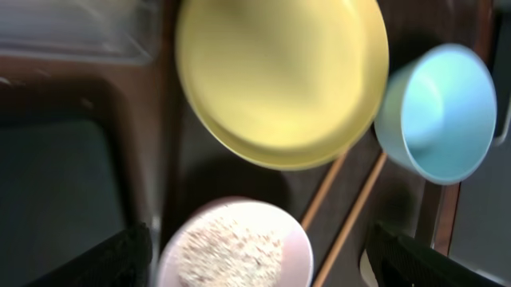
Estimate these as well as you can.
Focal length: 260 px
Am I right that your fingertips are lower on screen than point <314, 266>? No.
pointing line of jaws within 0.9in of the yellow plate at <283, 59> No.
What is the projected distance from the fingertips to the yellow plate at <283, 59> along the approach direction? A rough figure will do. Roughly 17cm ahead of the tips.
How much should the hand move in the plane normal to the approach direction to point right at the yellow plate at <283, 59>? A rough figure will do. You'd move 2cm right and 4cm up.
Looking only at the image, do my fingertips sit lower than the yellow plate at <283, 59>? Yes.
